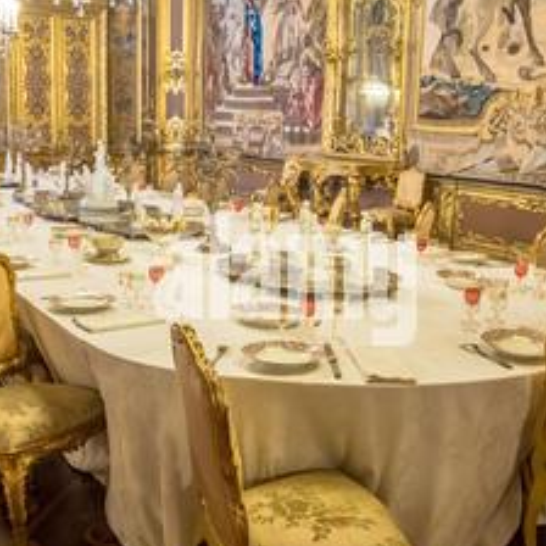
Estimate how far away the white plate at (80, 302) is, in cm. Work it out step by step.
Opposite edges: (48, 305), (114, 302)
Actual span parallel to the image plane ≈ 26.5 cm
Span in pixels = √((114 − 48)² + (305 − 302)²) = 66 px
Focal length ≈ 840 px
Depth = focal length × actual span / span in pixels = 840 × 26.5 / 66 = 337.3 cm
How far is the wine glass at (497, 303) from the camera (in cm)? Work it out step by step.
Opposite edges: (500, 280), (497, 326)
Actual span parallel to the image plane ≈ 17.8 cm
Span in pixels = √((500 − 497)² + (326 − 280)²) = 46 px
Depth = focal length × actual span / span in pixels = 840 × 17.8 / 46 = 325.0 cm
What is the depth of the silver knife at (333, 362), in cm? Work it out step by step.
Opposite edges: (325, 341), (339, 379)
Actual span parallel to the image plane ≈ 13.0 cm
Span in pixels = √((339 − 325)² + (379 − 341)²) = 40 px
Depth = focal length × actual span / span in pixels = 840 × 13.0 / 40 = 273.0 cm
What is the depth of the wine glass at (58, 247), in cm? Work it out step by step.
Opposite edges: (57, 231), (57, 266)
Actual span parallel to the image plane ≈ 18.3 cm
Span in pixels = 266 − 231 = 35 px
Depth = focal length × actual span / span in pixels = 840 × 18.3 / 35 = 439.2 cm
